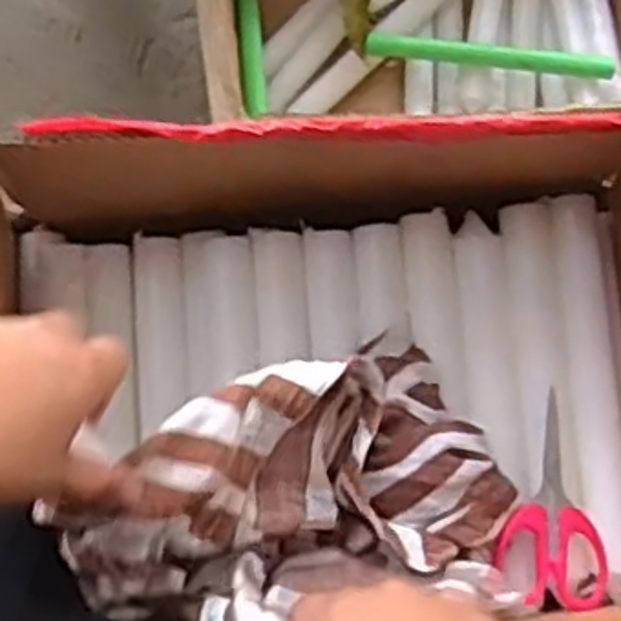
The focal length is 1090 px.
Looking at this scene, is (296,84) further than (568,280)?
Yes

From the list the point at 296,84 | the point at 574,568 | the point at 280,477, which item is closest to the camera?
the point at 280,477

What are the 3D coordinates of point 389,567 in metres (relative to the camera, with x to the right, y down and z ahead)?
(0.041, 0.134, 0.577)

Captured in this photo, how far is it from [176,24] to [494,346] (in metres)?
0.667

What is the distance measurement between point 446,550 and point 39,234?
30.5cm

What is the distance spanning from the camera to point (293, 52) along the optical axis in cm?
110.3

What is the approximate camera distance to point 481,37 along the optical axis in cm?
110.5

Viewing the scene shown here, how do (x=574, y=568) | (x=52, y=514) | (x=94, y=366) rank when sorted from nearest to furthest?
(x=94, y=366)
(x=52, y=514)
(x=574, y=568)

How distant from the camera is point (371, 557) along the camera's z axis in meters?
0.583

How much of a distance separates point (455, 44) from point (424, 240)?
1.680ft

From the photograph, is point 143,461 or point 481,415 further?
point 481,415

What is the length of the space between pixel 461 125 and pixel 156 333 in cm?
23.1

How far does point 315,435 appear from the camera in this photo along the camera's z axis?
551 mm

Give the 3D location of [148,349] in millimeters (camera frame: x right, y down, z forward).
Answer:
(-98, 23, 659)

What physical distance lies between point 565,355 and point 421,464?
0.117 metres

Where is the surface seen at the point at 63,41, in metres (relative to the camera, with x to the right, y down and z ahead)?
(-0.263, -0.286, 1.138)

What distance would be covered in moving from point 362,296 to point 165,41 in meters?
0.616

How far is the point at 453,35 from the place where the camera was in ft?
3.682

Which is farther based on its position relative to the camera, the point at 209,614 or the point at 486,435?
the point at 486,435

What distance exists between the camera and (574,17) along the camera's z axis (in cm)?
109.8

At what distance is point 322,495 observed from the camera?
1.831 ft

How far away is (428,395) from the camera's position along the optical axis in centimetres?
59.8

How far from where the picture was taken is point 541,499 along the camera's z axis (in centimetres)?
60.3
